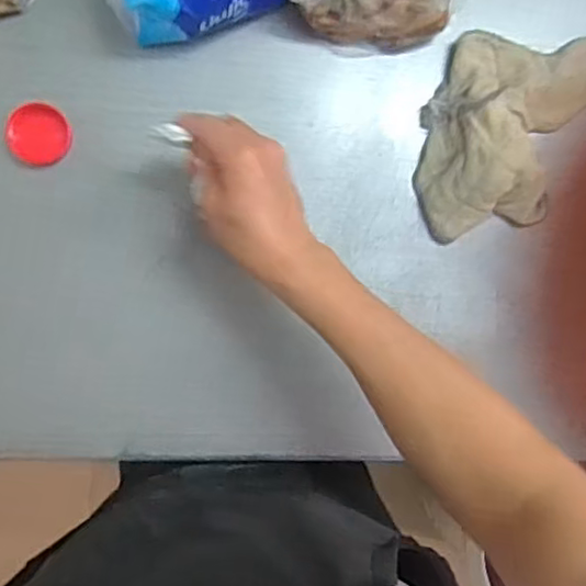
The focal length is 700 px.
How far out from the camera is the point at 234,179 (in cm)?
44.0

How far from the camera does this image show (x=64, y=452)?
52.4cm

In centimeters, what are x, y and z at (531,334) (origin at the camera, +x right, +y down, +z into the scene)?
(19.8, 3.3, 56.8)

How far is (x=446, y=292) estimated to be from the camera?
560mm

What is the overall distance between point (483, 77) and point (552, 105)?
6.4cm

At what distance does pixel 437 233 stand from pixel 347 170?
0.284 ft

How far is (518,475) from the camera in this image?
1.183 feet

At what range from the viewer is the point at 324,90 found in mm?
548

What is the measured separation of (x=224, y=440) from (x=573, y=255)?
0.32 meters

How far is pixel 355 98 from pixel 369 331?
22.6cm

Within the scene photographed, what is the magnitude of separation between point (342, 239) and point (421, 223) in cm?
6.6

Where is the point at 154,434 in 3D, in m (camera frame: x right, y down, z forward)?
(-0.103, 0.106, 0.532)

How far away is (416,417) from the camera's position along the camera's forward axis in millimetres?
395

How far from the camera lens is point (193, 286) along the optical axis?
0.53 m

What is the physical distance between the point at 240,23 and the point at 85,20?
0.12 metres

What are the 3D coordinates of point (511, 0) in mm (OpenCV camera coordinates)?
(179, -238, 561)

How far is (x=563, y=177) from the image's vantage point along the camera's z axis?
56.8 cm

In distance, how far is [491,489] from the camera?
366 millimetres
